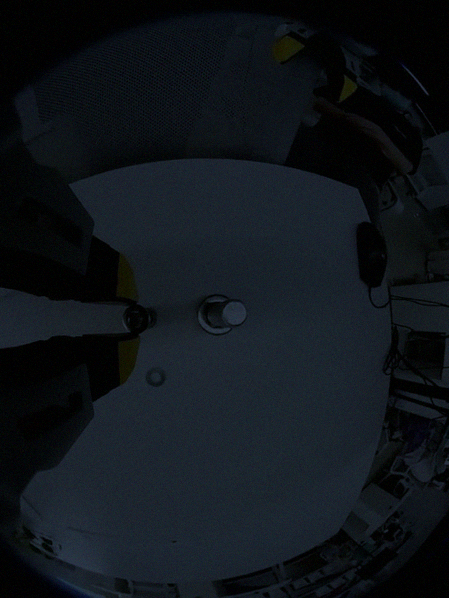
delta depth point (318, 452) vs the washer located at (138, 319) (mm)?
101 mm

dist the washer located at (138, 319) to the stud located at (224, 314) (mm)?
56 mm

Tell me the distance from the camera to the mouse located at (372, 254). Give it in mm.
229 mm

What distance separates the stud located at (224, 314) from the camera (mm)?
121 mm

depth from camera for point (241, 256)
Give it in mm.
197 mm

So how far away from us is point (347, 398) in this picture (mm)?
234 mm

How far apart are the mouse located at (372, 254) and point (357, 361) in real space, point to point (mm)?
163 mm

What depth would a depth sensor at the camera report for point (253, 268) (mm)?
200 mm

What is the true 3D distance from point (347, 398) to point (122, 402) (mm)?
299 mm

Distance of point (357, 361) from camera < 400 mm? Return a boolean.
true

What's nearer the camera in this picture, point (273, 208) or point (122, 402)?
point (122, 402)

